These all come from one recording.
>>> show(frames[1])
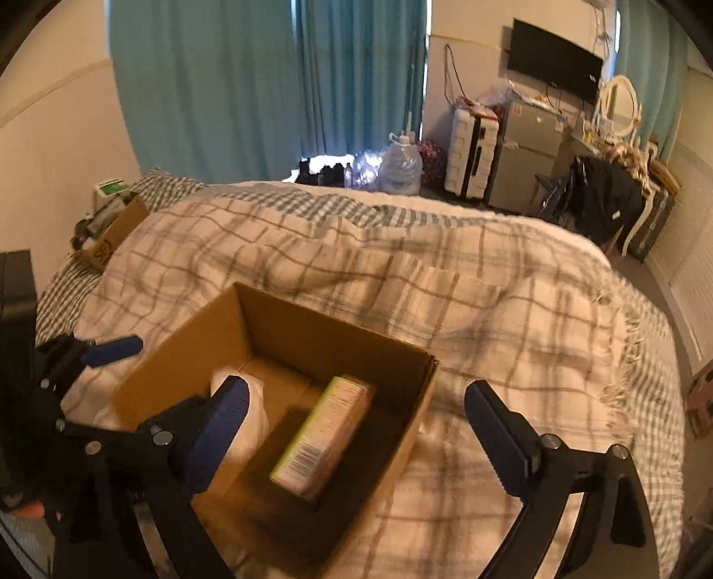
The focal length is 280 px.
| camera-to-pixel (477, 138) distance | 4.7 ft |
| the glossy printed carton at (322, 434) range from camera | 0.6 ft |
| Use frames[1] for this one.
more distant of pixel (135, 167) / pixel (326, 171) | pixel (326, 171) |
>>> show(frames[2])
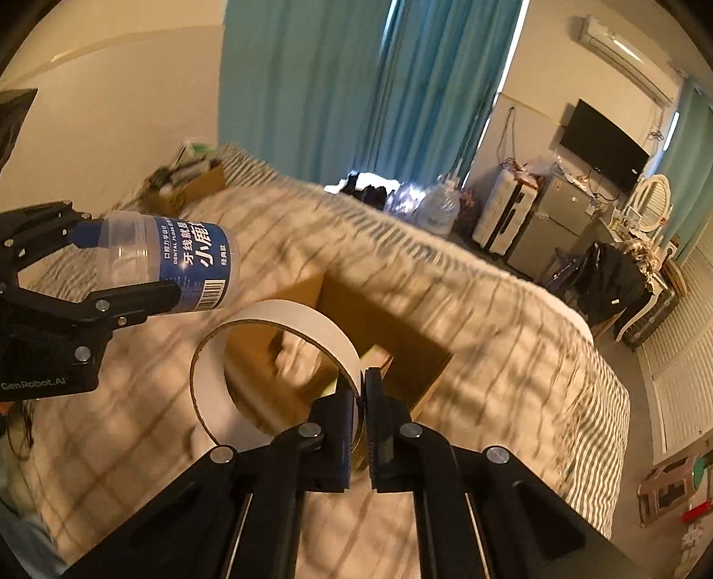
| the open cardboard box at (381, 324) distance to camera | 1.3 ft |
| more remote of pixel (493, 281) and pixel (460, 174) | pixel (460, 174) |
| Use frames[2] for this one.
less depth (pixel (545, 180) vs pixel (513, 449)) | pixel (513, 449) |
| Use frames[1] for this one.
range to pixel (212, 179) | 3.9 ft |
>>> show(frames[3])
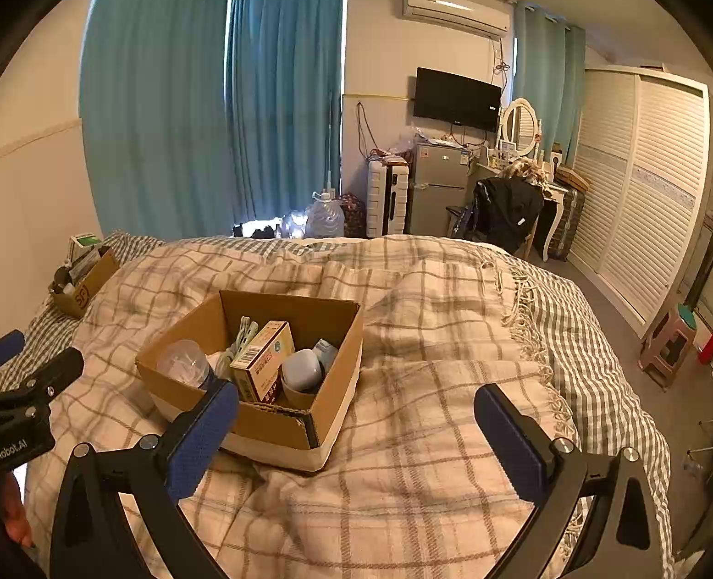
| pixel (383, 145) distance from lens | 6.8 ft |
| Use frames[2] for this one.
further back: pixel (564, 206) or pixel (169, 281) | pixel (564, 206) |
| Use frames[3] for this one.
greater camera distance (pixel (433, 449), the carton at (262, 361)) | the carton at (262, 361) |
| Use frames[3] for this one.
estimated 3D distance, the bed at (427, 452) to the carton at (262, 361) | 0.7 ft |
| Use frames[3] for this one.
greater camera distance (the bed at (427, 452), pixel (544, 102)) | pixel (544, 102) |
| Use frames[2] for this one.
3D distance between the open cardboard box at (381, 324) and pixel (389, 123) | 7.3 ft |
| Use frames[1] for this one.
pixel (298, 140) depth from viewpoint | 6.5 ft |
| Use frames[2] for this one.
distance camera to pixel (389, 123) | 6.8 ft |
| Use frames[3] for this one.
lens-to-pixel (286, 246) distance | 2.1 ft |
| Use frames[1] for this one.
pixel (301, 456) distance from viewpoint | 0.6 ft |
